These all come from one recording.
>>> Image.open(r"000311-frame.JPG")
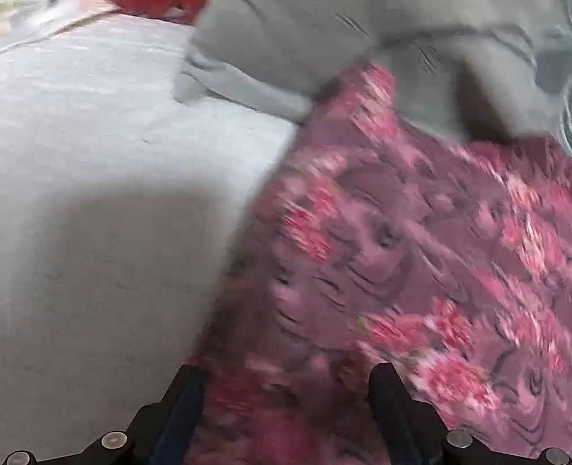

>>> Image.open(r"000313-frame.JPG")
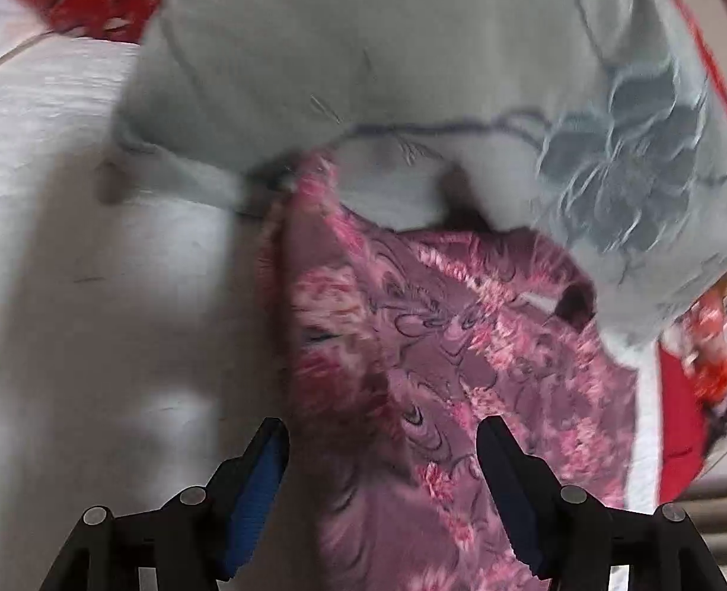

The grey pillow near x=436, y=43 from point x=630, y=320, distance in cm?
36.3cm
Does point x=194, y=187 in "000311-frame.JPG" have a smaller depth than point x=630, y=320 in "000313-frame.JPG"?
yep
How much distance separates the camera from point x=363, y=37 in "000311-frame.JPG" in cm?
17.4cm
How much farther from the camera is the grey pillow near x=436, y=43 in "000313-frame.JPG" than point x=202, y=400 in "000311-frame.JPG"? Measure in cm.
3.9cm
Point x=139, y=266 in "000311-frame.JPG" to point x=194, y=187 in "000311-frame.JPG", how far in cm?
5.2cm
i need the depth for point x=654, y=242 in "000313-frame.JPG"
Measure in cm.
25.0cm
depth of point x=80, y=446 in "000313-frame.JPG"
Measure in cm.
12.8cm
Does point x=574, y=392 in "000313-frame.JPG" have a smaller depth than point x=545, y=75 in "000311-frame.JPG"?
nope
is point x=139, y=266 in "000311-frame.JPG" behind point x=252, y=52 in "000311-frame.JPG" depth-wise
nope
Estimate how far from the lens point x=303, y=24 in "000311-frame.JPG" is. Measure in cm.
17.3cm
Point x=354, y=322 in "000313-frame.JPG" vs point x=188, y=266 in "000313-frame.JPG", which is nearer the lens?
point x=354, y=322 in "000313-frame.JPG"
